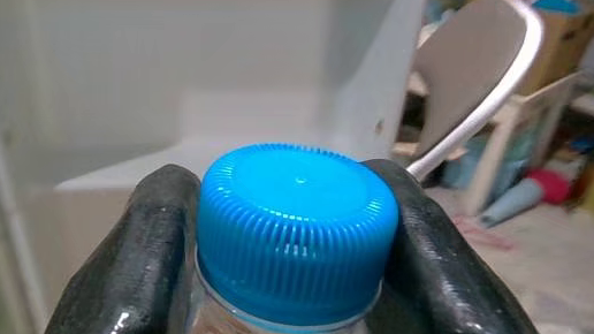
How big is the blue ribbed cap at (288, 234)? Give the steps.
True span ≈ 2.9 cm
Edges: (198, 218), (388, 252)
Span in the image = √((388 − 198)² + (252 − 218)²) = 193 px
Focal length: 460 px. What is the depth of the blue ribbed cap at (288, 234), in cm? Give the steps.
Depth = focal length × true span ÷ span in the image = 460 × 2.9 ÷ 193 = 6.9 cm
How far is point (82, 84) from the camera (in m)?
0.45
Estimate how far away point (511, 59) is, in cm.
56.4
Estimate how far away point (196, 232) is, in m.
0.07
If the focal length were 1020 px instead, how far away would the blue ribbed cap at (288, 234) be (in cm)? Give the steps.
Depth = focal length × true span ÷ span in the image = 1020 × 2.9 ÷ 193 = 15.3 cm
